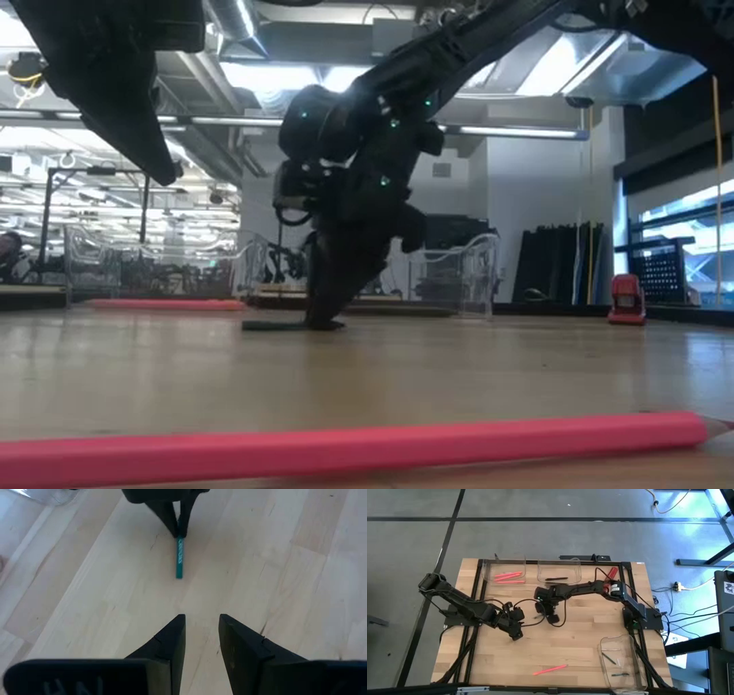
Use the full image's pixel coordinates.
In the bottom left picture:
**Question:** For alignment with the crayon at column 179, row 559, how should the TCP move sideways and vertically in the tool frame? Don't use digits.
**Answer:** Eighteen millimetres left / seventeen millimetres up.

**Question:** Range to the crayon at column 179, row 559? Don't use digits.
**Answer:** Two hundred thirty-five millimetres.

